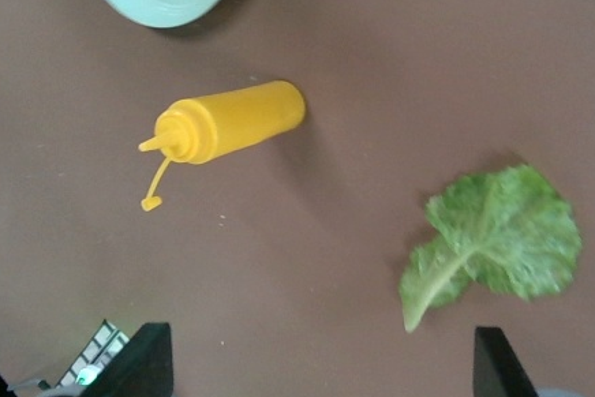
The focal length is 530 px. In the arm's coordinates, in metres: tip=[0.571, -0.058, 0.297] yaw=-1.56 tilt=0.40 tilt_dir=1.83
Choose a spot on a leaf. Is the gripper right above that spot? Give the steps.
Leaf: at (509, 236)
Spot straight below the gripper: (483, 147)
Gap right in the image ≈ 0.026 m
Gap up in the image ≈ -0.066 m
Image right, in the arm's axes = (cos(yaw), sin(yaw)) = (cos(-1.56), sin(-1.56)) = (0.011, -1.000)
Image up, in the arm's axes = (-sin(yaw), cos(yaw)) = (1.000, 0.011)
Move = gap right × image right + gap up × image up = 0.026 × (0.011, -1.000) + (-0.066) × (1.000, 0.011) = (-0.066, -0.027) m
Target = tip + move = (0.571, -0.058) + (-0.066, -0.027) = (0.505, -0.085) m
Distance to move = √((-0.066)² + (-0.027)²) = 0.071 m
Lined up (within 0.02 m)? 0.071 ≥ 0.02, so no
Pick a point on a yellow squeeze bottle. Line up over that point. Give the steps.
Yellow squeeze bottle: at (199, 130)
Spot straight below the gripper: (483, 147)
Gap right in the image ≈ -0.168 m
Gap up in the image ≈ 0.031 m
Image right, in the arm's axes = (cos(yaw), sin(yaw)) = (cos(-1.56), sin(-1.56)) = (0.011, -1.000)
Image up, in the arm's axes = (-sin(yaw), cos(yaw)) = (1.000, 0.011)
Move = gap right × image right + gap up × image up = -0.168 × (0.011, -1.000) + 0.031 × (1.000, 0.011) = (0.029, 0.168) m
Target = tip + move = (0.571, -0.058) + (0.029, 0.168) = (0.600, 0.110) m
Distance to move = √(0.029² + 0.168²) = 0.170 m
Lined up before moving (within 0.02 m)? 0.170 ≥ 0.02, so no
